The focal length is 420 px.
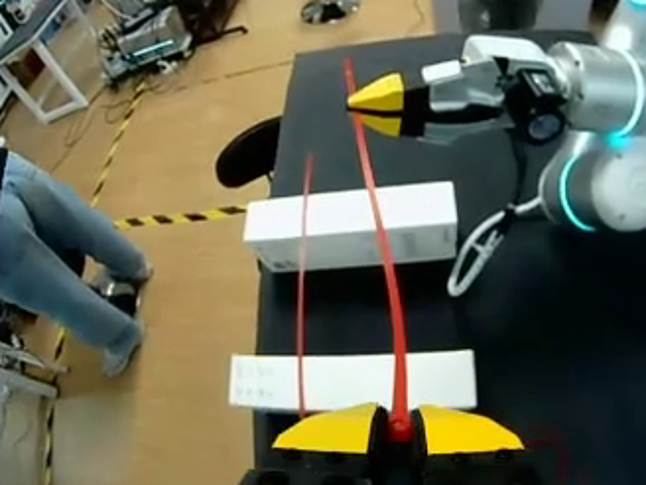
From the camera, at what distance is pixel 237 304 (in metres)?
1.546

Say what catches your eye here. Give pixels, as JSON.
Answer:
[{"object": "red tape", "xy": [392, 275]}]

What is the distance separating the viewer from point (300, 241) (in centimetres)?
54.4

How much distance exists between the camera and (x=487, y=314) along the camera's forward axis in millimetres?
528

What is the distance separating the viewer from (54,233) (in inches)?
47.53

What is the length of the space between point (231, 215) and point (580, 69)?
1.563 metres

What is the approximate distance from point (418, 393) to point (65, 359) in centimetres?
189.6

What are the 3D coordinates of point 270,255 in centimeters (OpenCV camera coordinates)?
(-7.4, 1.8, 58.9)

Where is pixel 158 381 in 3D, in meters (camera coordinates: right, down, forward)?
(-0.665, 0.538, 1.495)

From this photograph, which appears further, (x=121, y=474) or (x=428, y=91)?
(x=121, y=474)

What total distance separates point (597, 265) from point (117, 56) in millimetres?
3086

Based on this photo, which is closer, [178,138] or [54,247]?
[54,247]

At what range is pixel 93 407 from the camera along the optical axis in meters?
1.523

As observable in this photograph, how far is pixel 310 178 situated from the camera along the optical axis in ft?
2.326

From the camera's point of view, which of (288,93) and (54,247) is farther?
(54,247)

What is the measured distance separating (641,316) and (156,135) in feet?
7.558

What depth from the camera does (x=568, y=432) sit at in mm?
425

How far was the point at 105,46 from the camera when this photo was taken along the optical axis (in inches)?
105.43
